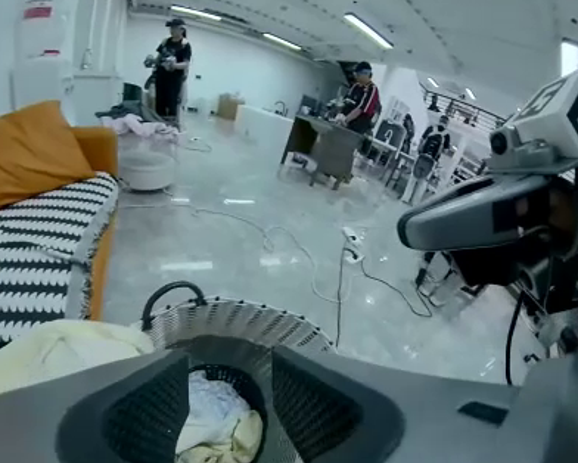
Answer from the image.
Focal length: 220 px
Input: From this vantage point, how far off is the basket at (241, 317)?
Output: 1.4 ft from the camera.
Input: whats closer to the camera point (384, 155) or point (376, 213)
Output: Point (376, 213), by the look of it.
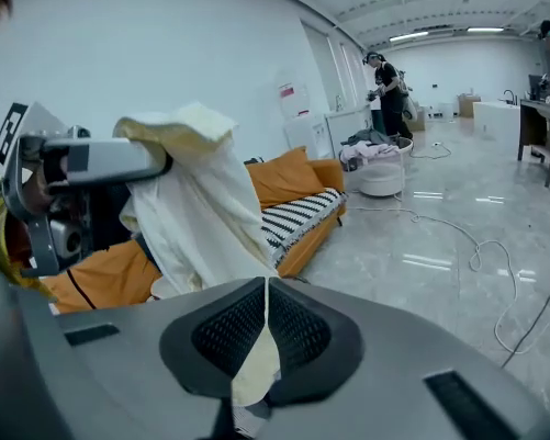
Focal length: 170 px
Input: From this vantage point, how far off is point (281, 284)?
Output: 0.3 ft from the camera.
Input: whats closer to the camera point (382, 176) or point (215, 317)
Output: Point (215, 317), by the look of it.
